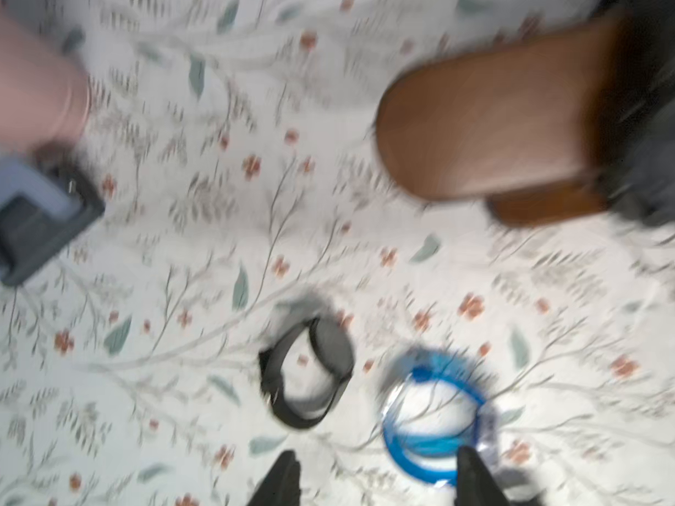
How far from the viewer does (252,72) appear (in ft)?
1.014

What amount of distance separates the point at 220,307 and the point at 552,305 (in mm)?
243

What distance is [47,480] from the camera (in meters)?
0.315

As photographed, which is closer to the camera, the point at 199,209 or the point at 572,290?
the point at 572,290

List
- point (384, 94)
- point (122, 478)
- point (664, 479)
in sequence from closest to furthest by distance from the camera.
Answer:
point (384, 94)
point (664, 479)
point (122, 478)

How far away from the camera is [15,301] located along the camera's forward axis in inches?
13.36

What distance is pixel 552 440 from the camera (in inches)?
9.15

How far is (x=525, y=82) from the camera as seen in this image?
11.0cm

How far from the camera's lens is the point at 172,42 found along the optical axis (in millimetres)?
329

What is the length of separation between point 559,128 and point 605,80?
0.68 inches

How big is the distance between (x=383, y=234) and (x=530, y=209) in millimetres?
101

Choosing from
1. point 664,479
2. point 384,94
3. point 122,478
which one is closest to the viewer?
point 384,94

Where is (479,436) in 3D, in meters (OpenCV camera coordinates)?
(0.086, 0.104, 0.214)

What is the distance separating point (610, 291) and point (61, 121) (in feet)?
1.434

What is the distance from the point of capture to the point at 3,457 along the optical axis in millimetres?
326

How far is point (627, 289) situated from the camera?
23.0 centimetres

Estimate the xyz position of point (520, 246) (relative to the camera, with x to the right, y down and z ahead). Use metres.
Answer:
(0.129, -0.004, 0.249)

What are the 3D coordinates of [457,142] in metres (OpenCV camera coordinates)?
(0.039, -0.033, 0.117)

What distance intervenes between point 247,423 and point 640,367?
0.276 meters

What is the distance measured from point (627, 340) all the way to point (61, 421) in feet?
1.408

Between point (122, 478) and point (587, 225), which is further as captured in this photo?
point (122, 478)

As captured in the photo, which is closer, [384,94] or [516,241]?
[384,94]

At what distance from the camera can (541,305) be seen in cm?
24.2
